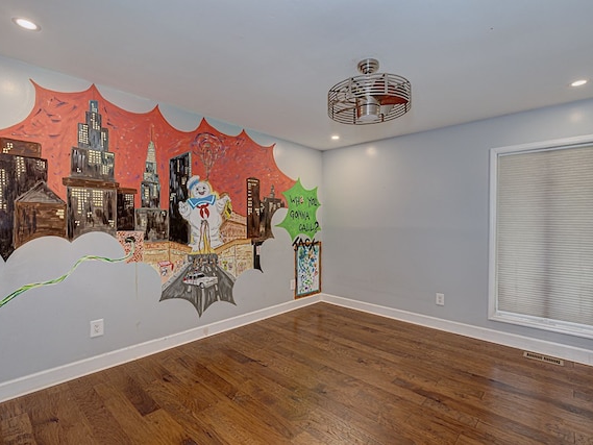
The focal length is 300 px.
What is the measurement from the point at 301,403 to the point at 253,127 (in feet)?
9.39

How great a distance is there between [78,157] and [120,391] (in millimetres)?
1823

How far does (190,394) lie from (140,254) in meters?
1.28

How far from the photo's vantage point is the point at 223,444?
172 cm

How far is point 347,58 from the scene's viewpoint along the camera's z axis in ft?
6.72

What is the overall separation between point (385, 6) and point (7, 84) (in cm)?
252

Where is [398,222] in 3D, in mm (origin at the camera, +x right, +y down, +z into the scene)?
(1310, -1, 3887)

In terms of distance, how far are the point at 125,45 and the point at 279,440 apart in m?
2.59

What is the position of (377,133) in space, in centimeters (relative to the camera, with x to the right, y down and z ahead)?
(101, -110, 376)

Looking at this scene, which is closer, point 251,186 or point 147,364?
point 147,364

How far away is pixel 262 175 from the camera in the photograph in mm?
3820

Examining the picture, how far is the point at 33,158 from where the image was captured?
2.19 m

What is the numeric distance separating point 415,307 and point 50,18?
4.12m

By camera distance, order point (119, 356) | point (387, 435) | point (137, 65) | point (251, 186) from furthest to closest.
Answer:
point (251, 186)
point (119, 356)
point (137, 65)
point (387, 435)

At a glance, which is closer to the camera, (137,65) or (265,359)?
(137,65)

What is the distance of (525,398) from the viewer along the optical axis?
85.1 inches

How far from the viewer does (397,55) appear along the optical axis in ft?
6.60

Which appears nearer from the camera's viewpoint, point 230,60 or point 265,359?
point 230,60

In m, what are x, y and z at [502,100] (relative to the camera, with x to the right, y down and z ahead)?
(1.86, -1.10, 2.73)

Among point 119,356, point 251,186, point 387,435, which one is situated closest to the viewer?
point 387,435

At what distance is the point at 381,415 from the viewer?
6.52 feet

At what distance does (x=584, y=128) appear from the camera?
2713mm

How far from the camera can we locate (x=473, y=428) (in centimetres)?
186
